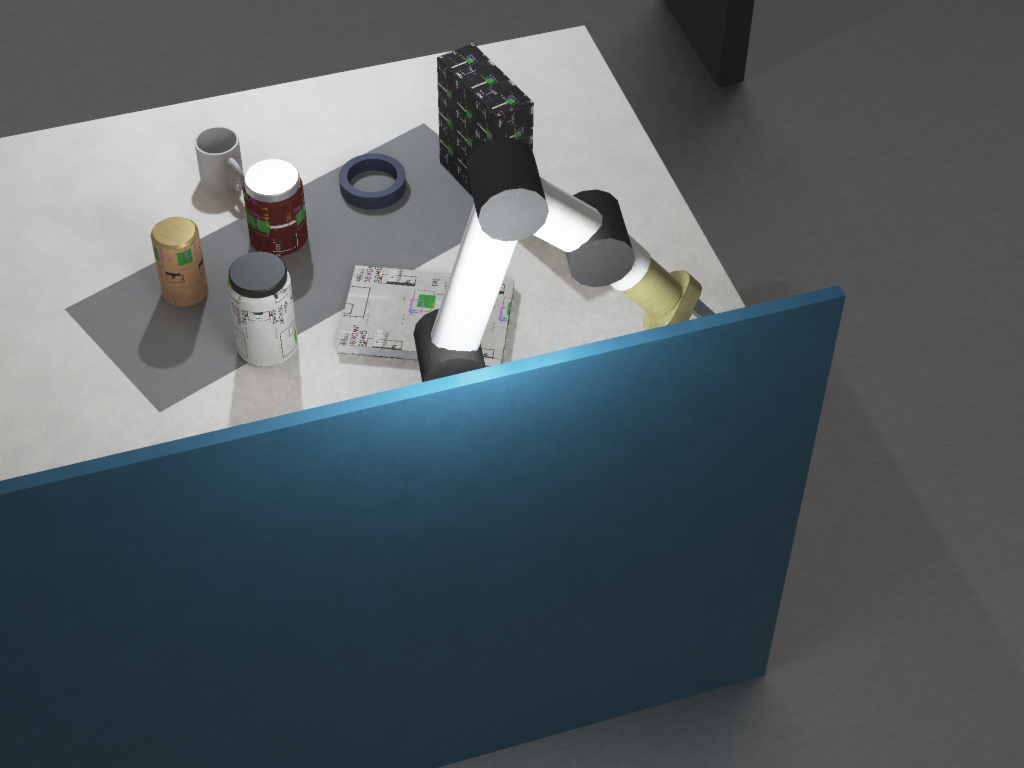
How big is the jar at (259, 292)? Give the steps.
Real size ≈ 16.1 cm
Endpoints: (254, 252), (270, 365)
Size in the image = sqrt((270 - 254)^2 + (365 - 252)^2) = 114 px
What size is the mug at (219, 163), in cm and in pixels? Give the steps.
Real size ≈ 10.3 cm
Endpoints: (214, 126), (224, 193)
Size in the image = sqrt((224 - 214)^2 + (193 - 126)^2) = 68 px
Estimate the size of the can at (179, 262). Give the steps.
Real size ≈ 13.2 cm
Endpoints: (171, 217), (187, 306)
Size in the image = sqrt((187 - 171)^2 + (306 - 217)^2) = 90 px
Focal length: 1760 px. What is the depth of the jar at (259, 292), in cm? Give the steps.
Distance = focal length * real size / size in the image = 1760 * 16.1 / 114 = 248.6 cm
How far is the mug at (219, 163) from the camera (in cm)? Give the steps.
Distance = focal length * real size / size in the image = 1760 * 10.3 / 68 = 266.6 cm
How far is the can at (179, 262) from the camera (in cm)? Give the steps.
Distance = focal length * real size / size in the image = 1760 * 13.2 / 90 = 258.1 cm
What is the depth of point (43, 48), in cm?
393.9
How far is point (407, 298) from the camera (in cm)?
251.0
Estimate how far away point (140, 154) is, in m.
2.74
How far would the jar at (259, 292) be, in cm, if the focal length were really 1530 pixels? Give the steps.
Distance = focal length * real size / size in the image = 1530 * 16.1 / 114 = 216.1 cm
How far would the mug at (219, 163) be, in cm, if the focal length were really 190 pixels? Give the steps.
Distance = focal length * real size / size in the image = 190 * 10.3 / 68 = 28.8 cm
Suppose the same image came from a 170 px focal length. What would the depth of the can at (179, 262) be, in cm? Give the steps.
Distance = focal length * real size / size in the image = 170 * 13.2 / 90 = 24.9 cm
